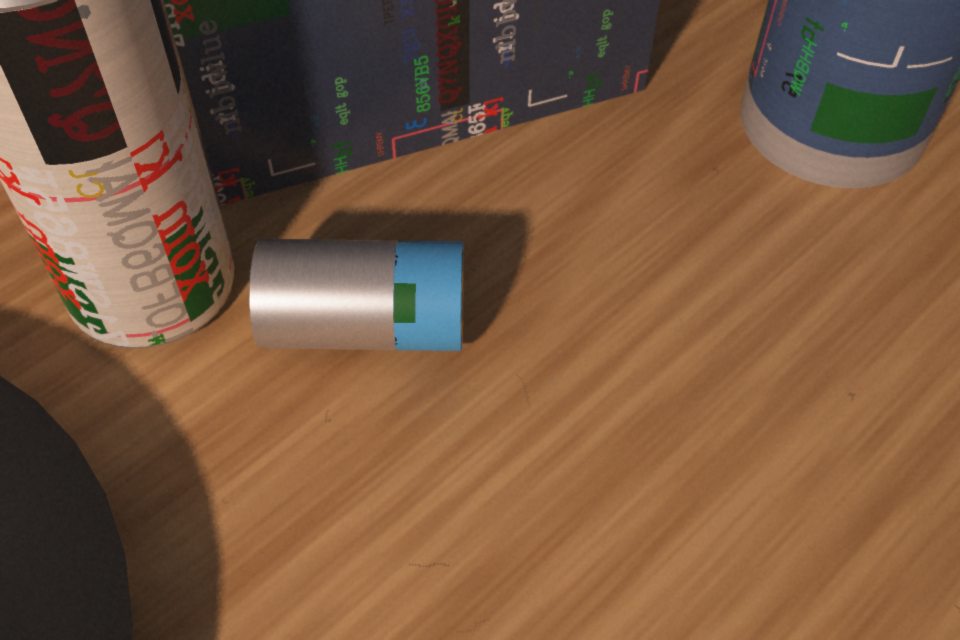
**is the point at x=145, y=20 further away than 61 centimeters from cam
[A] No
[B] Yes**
[A]

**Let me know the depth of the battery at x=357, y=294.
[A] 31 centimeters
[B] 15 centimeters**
[A]

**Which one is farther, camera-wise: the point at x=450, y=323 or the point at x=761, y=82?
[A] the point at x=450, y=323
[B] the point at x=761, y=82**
[B]

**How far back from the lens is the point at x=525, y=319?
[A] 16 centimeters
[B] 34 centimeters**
[B]

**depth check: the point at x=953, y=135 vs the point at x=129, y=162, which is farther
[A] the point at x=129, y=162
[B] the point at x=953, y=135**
[B]

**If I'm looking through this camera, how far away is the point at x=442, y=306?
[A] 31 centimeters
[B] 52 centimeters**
[A]

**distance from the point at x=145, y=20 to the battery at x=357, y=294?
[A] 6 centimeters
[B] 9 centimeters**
[B]

